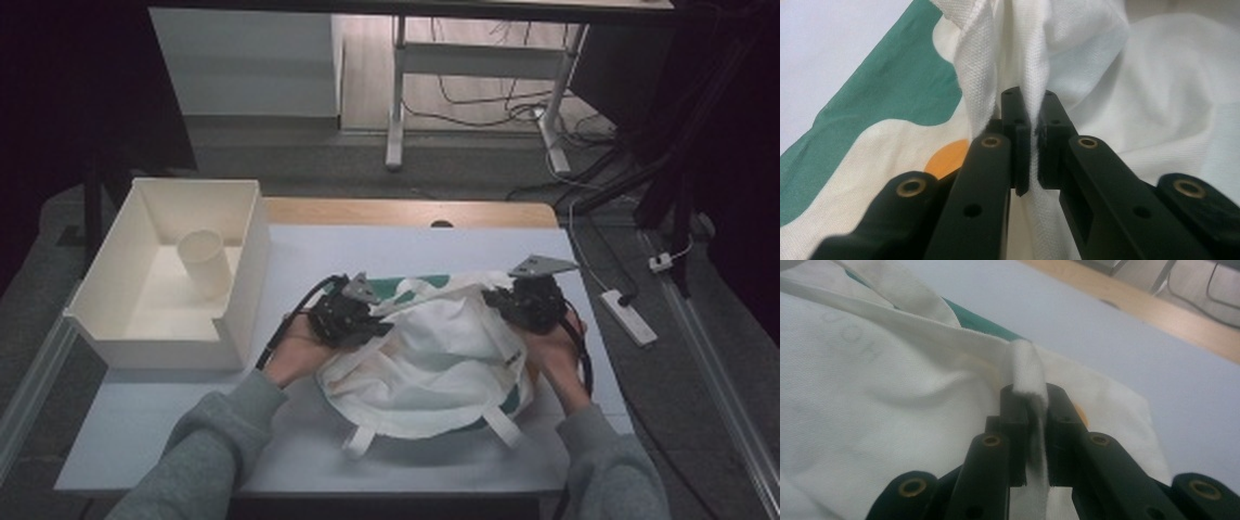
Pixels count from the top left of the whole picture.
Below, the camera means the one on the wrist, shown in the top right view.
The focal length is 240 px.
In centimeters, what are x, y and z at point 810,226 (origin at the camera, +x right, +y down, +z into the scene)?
(-13.1, 6.3, 15.3)

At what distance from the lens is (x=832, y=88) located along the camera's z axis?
198 mm

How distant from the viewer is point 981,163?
6.9cm

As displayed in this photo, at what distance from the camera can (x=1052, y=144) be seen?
83 mm

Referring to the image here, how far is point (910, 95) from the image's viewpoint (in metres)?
0.20

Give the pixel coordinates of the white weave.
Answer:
[1019, 65]

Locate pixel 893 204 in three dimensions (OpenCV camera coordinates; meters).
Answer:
(-0.028, 0.018, 0.056)

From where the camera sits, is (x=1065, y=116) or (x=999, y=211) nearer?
(x=999, y=211)

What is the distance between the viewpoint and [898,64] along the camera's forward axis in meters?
0.21

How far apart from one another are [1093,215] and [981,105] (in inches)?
2.38

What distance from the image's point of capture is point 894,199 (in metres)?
0.06

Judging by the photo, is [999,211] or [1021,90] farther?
[1021,90]

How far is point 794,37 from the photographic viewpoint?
21.9 cm

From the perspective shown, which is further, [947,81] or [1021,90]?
[947,81]

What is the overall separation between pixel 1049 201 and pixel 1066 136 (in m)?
0.03

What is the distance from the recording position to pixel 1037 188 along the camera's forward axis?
0.299 ft

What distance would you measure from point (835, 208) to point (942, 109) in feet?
0.33

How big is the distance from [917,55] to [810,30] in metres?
0.11
